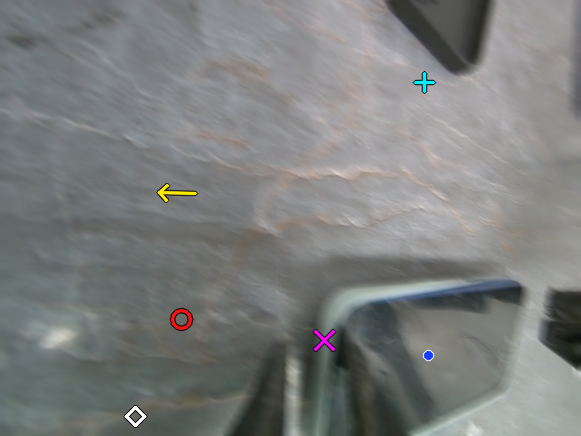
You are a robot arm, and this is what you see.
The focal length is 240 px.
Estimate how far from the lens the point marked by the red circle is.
Around 0.090 m

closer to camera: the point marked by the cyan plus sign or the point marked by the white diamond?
The point marked by the white diamond

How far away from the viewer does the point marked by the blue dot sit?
Around 0.117 m

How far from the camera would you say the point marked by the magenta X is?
Around 0.100 m

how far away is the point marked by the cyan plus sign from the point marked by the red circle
Around 0.158 m

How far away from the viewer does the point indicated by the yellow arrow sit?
Around 0.086 m

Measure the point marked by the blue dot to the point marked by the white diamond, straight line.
Around 0.124 m

